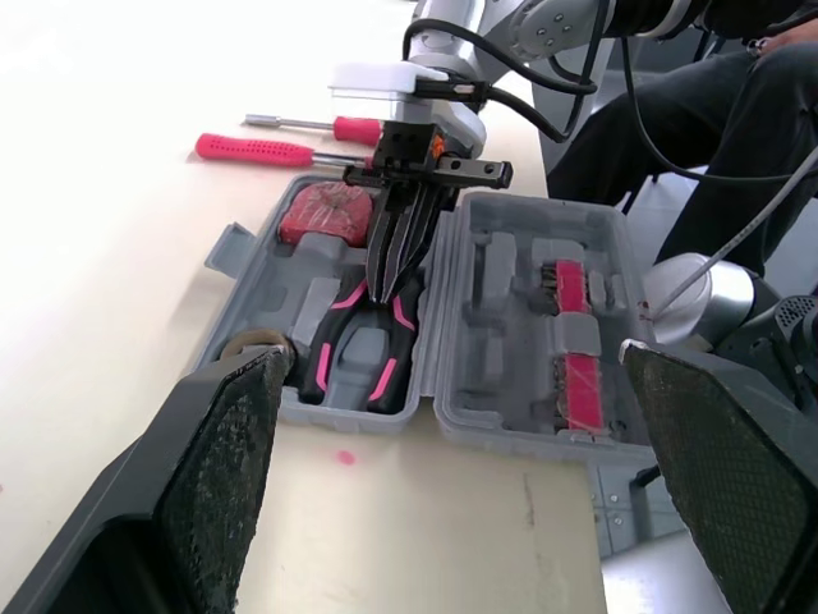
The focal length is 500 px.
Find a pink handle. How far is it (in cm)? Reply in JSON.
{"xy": [211, 146], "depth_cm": 42.3}
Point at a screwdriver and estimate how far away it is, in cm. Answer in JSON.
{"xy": [348, 128], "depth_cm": 44.1}
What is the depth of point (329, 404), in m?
0.26
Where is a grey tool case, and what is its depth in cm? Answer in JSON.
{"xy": [490, 344], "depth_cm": 28.2}
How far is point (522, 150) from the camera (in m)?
0.44
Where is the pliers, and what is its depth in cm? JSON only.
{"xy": [385, 399], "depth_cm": 25.2}
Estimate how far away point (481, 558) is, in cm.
22.0
